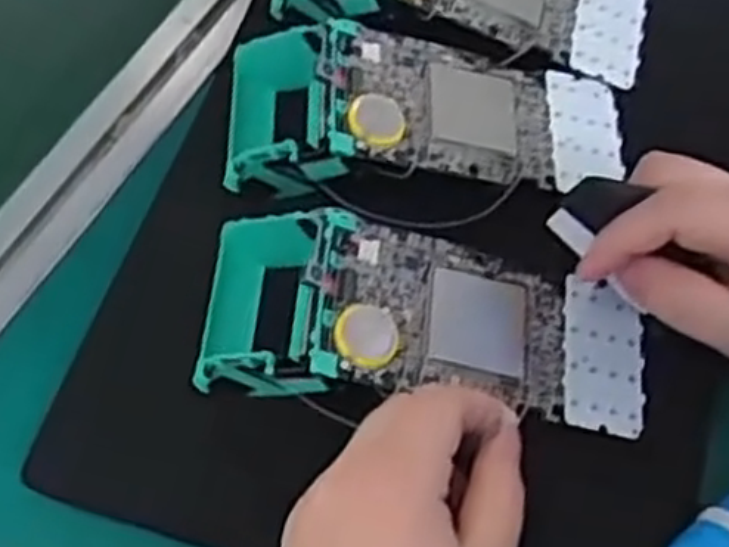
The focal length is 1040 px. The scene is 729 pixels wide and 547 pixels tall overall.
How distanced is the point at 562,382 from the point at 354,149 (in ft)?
0.41

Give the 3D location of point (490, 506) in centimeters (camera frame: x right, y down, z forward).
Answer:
(4.3, 7.9, 35.2)

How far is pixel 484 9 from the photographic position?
0.47 m

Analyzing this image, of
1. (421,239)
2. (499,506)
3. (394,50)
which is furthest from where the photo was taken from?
(394,50)

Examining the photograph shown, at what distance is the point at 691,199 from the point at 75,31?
332mm

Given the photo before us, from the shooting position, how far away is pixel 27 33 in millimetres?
541

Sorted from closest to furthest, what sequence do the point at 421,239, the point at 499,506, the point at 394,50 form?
the point at 499,506 < the point at 421,239 < the point at 394,50

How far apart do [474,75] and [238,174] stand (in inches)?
4.46

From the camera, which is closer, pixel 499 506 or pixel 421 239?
pixel 499 506

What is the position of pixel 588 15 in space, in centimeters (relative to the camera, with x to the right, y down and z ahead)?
(10.5, -12.1, 49.2)

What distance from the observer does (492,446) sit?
0.38 metres

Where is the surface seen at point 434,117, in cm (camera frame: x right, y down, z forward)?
(2.9, -6.6, 44.0)

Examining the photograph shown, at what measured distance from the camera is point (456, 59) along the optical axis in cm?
46.2

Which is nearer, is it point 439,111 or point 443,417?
point 443,417

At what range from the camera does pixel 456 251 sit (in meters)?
0.41

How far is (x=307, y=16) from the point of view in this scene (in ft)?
1.61

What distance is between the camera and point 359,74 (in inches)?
17.38

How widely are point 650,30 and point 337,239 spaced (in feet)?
0.69

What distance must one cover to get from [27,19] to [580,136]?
290mm

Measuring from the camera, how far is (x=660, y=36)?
1.668 feet

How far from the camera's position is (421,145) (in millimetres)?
433

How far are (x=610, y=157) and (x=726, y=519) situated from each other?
173 millimetres

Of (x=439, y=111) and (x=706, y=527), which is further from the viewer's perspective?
(x=439, y=111)
